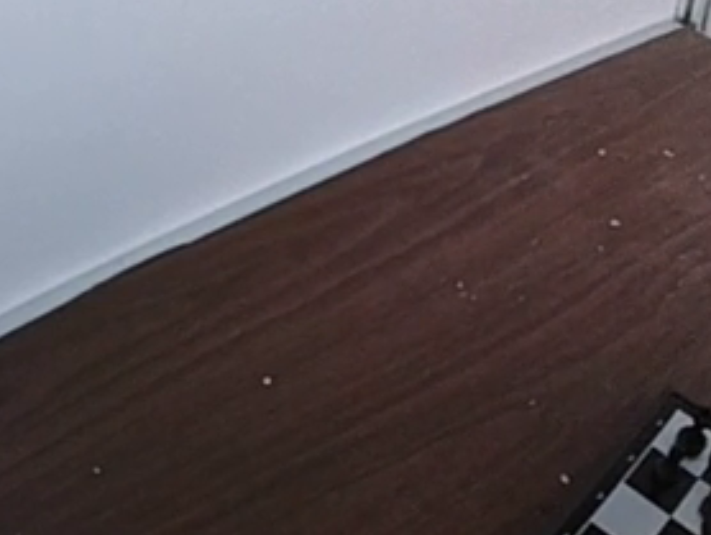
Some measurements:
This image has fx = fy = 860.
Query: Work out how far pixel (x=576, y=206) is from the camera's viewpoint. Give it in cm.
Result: 62.0
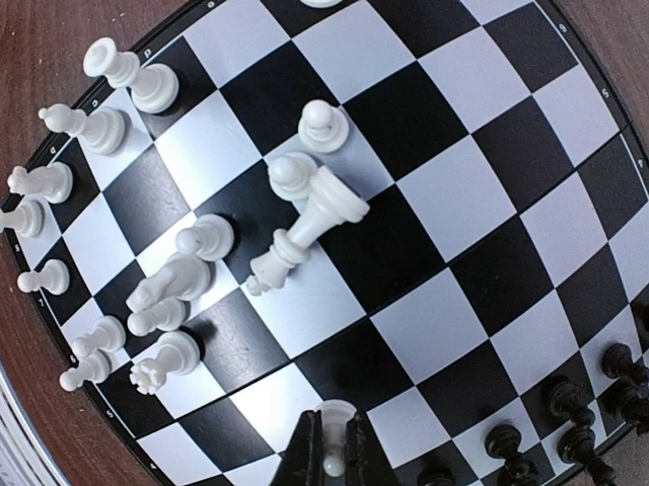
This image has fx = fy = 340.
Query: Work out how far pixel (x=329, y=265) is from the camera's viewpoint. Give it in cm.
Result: 11.3
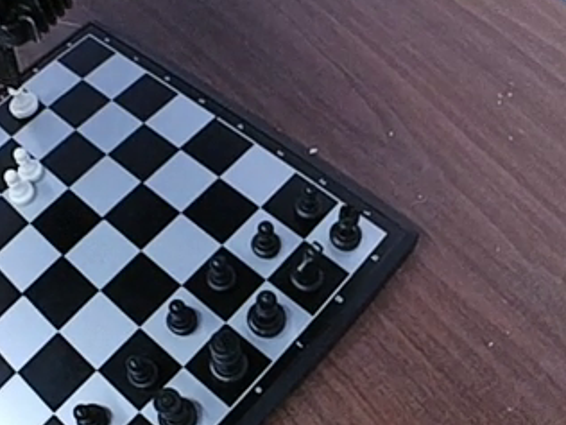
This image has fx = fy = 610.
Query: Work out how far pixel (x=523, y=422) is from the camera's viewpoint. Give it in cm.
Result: 29.6
